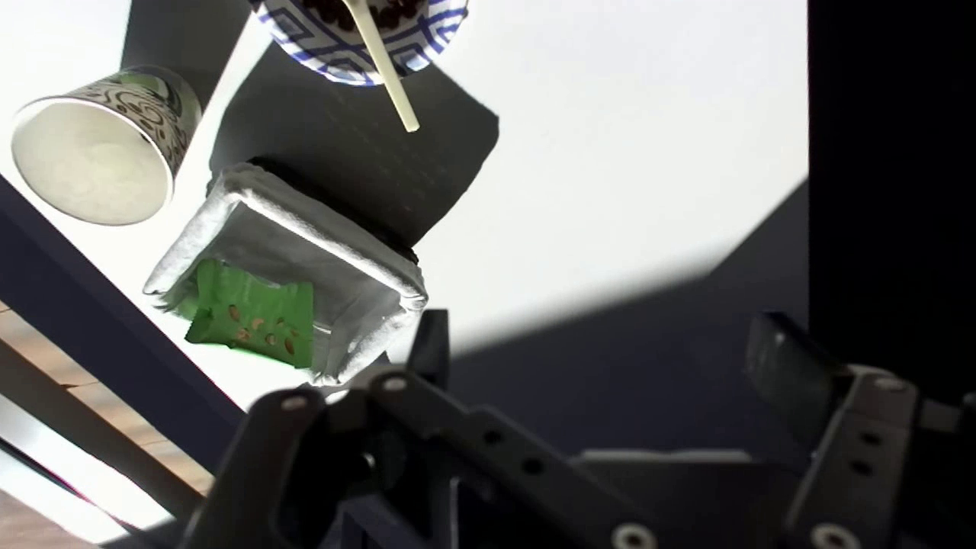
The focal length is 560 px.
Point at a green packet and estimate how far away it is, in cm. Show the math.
Location: (255, 316)
Endpoints: (197, 299), (314, 328)
Span in pixels = sqrt((314 - 197)^2 + (328 - 299)^2) = 121 px
True span: about 9.9 cm
Distance = focal length * true span / span in pixels = 560 * 9.9 / 121 = 45.8 cm
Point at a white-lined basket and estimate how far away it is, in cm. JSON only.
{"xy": [346, 245], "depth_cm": 43.0}
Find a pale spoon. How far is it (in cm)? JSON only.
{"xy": [389, 76], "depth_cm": 37.8}
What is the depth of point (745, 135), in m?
0.499
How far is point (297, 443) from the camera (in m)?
0.096
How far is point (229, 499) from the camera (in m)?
0.084
